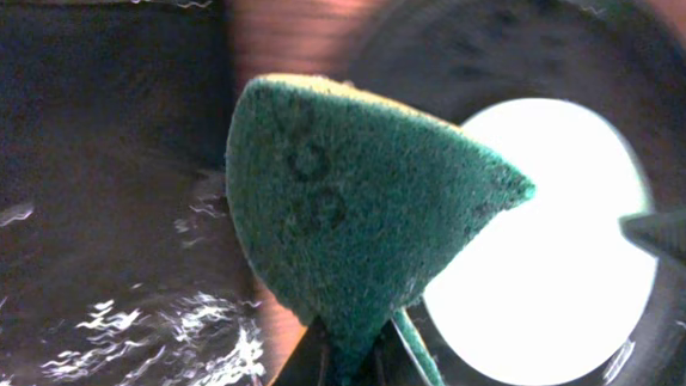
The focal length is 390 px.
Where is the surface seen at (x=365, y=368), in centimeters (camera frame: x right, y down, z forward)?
(0.5, 3.7, 8.1)

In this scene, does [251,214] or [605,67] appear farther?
[605,67]

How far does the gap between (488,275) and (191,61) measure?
227 mm

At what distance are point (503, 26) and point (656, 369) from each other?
11.34 inches

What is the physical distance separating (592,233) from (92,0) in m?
0.352

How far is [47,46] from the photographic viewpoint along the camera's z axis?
19.6 cm

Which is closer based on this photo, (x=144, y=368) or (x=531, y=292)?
(x=144, y=368)

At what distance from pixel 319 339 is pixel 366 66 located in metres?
0.201

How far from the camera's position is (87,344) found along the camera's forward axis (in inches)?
7.66

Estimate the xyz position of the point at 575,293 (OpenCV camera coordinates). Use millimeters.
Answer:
(172, 74, 280)

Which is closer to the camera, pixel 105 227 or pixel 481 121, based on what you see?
pixel 105 227

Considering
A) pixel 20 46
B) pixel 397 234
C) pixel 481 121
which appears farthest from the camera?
pixel 481 121

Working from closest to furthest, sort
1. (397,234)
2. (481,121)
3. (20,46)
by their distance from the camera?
(397,234) → (20,46) → (481,121)

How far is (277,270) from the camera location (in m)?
0.088

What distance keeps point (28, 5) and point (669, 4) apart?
17.97 inches

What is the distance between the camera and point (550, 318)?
27.4 centimetres

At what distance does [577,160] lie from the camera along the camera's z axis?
286 mm

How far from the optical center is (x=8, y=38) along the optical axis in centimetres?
19.2

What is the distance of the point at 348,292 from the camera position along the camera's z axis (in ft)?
0.265

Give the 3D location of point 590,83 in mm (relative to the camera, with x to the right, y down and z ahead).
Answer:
(188, -83, 288)

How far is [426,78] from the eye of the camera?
0.255 m

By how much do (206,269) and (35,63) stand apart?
13.2 centimetres

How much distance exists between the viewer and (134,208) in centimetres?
20.4
